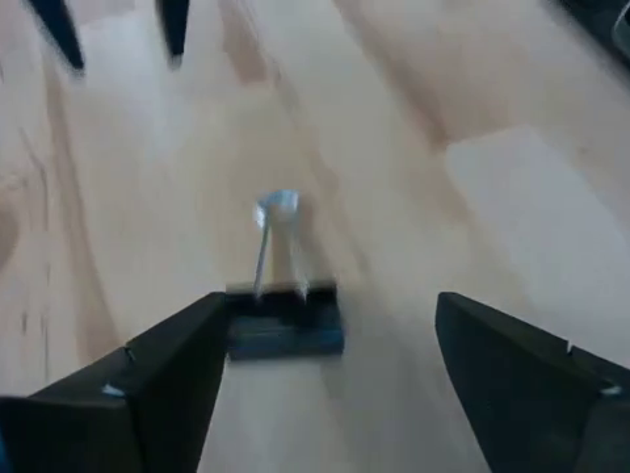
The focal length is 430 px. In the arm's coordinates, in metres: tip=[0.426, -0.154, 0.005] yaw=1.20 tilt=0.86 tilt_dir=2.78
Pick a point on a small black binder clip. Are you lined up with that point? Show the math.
Small black binder clip: at (284, 326)
Going straight down, the gripper lands at: (339, 325)
Gap right in the picture ~ -0.016 m
Gap up in the picture ~ -0.001 m
Picture right, in the arm's axes = (cos(yaw), sin(yaw)) = (cos(1.20), sin(1.20)) = (0.362, 0.932)
Picture up, in the arm's axes = (-sin(yaw), cos(yaw)) = (-0.932, 0.362)
Move = gap right * picture right + gap up * picture up = -0.016 * (0.362, 0.932) + (-0.001) * (-0.932, 0.362) = (-0.005, -0.015) m
Goal = tip + move = (0.426, -0.154) + (-0.005, -0.015) = (0.421, -0.169) m
Distance to move = sqrt((-0.005)**2 + (-0.015)**2) = 0.016 m
Lined up (within 0.02 m)? 0.016 < 0.02, so yes
